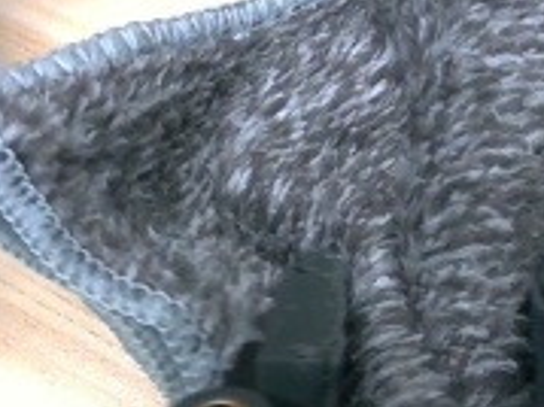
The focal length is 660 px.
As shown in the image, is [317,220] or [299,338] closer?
[299,338]

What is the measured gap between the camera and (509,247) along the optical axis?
0.289ft

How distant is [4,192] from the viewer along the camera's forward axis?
0.298 ft

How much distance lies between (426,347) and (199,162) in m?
0.046

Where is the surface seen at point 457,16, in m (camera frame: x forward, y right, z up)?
(0.104, 0.029, 0.029)

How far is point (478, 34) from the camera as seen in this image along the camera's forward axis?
10.0 centimetres

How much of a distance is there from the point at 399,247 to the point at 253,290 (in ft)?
0.072

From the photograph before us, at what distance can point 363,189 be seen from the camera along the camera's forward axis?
101 mm

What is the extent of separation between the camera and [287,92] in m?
0.113

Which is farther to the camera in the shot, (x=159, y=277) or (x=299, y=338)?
(x=159, y=277)

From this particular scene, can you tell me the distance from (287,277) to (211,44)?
41 mm

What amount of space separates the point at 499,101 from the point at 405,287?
0.101 ft

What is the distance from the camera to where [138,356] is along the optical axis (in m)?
0.094

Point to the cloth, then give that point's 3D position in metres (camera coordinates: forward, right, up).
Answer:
[442, 159], at (0.095, 0.025, 0.006)

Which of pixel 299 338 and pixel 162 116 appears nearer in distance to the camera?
pixel 299 338

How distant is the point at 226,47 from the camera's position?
11.1 cm

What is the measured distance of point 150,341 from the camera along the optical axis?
93 mm

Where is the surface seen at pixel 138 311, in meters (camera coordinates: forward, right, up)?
(0.092, -0.018, -0.015)
